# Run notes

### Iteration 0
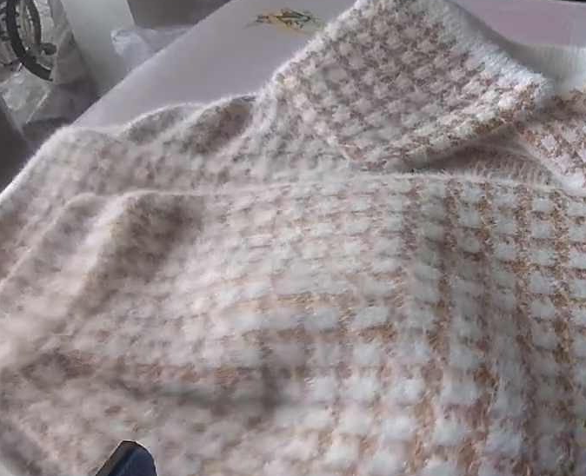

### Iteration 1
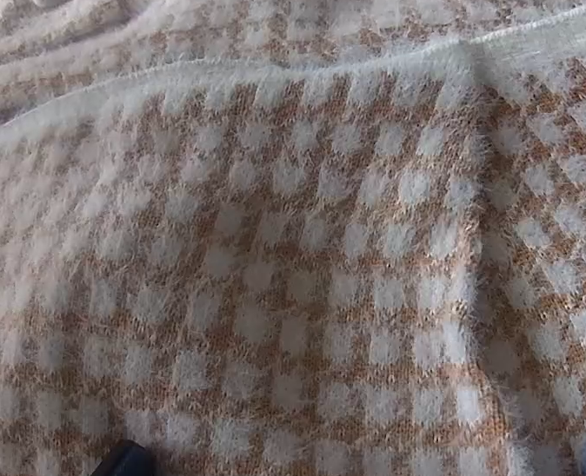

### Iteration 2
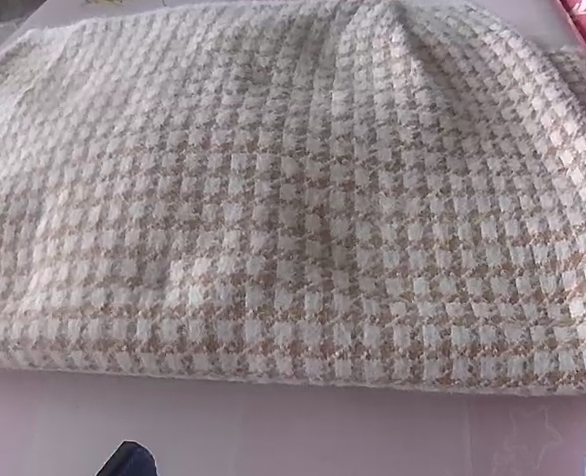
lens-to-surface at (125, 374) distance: 22.6 cm
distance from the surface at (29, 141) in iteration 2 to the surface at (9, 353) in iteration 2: 13.2 cm
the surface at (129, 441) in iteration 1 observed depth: 10.5 cm
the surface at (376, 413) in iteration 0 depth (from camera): 12.2 cm
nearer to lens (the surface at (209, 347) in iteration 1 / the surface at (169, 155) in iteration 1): The surface at (209, 347) in iteration 1
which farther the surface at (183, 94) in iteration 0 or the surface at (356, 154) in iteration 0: The surface at (183, 94) in iteration 0
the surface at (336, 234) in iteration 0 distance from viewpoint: 17.8 cm
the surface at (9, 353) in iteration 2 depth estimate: 22.8 cm
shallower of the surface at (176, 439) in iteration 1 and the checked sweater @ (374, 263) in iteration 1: The surface at (176, 439) in iteration 1
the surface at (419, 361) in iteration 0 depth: 12.8 cm
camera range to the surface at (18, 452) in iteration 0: 16.5 cm
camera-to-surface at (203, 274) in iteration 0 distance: 19.2 cm
